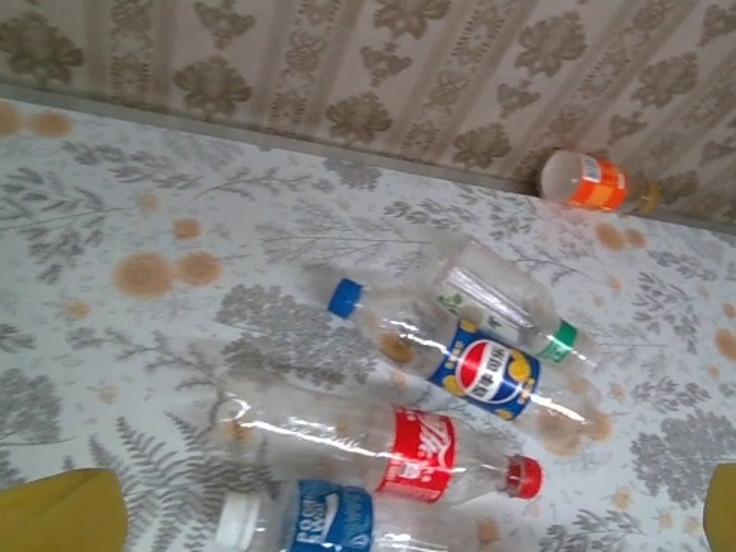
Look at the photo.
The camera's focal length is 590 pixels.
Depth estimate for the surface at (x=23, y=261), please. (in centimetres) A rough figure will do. The depth of the surface at (x=23, y=261) is 43cm.
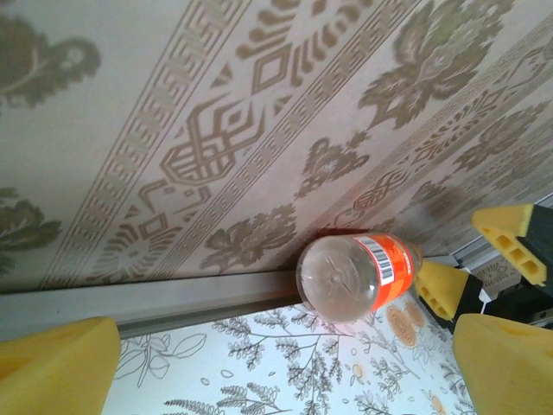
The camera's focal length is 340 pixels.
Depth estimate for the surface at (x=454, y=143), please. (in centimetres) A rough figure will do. The depth of the surface at (x=454, y=143) is 22cm.
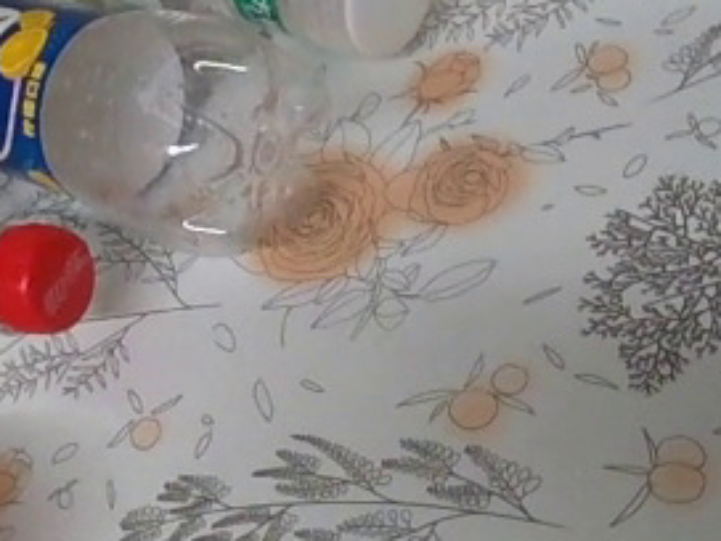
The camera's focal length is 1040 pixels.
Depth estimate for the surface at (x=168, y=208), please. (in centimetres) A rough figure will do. The depth of the surface at (x=168, y=208) is 26cm.
